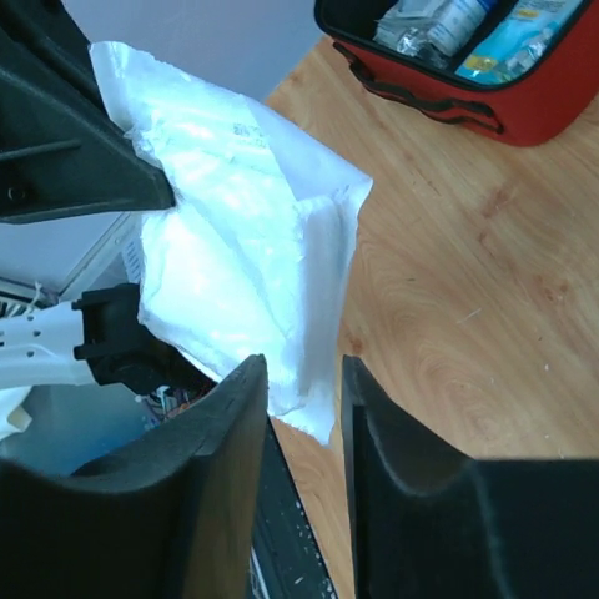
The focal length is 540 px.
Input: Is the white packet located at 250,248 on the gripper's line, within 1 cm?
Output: No
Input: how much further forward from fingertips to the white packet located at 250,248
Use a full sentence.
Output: Depth-wise, along the approach, the white packet located at 250,248 lies in front of the fingers by 3 cm.
